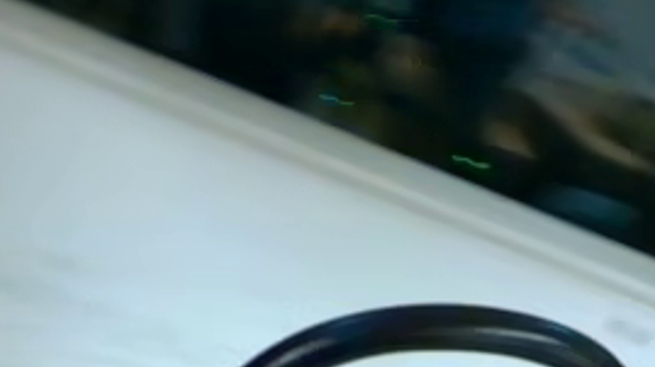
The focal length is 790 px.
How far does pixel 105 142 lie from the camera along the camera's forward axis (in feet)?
2.29

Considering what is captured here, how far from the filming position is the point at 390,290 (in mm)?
789

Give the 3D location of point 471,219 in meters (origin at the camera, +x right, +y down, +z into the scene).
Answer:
(0.126, 0.034, 0.764)

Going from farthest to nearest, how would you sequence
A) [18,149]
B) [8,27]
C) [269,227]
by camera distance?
[269,227] > [18,149] > [8,27]

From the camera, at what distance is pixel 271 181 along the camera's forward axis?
28.75 inches

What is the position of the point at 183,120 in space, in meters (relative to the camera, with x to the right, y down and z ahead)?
(-0.129, -0.056, 0.698)

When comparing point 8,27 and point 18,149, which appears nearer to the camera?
point 8,27

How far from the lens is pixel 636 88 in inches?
45.17

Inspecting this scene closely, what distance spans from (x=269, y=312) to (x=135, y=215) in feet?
0.55

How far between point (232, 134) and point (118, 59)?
122mm

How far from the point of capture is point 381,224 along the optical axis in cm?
75.8

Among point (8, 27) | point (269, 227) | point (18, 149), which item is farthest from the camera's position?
point (269, 227)

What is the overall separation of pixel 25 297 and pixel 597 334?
563mm

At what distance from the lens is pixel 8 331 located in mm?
774

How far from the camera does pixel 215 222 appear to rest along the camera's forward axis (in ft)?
2.44

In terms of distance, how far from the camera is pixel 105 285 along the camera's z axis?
29.97 inches

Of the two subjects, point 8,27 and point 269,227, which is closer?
point 8,27

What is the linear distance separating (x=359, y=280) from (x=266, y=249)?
9.5cm

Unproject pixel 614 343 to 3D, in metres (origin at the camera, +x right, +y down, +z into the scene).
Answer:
(0.271, 0.157, 0.833)

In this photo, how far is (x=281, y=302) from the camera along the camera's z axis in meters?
0.79

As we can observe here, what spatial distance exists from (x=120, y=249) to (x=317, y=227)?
0.19 meters

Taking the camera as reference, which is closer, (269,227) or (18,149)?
(18,149)

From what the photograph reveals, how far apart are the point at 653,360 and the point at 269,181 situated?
422mm
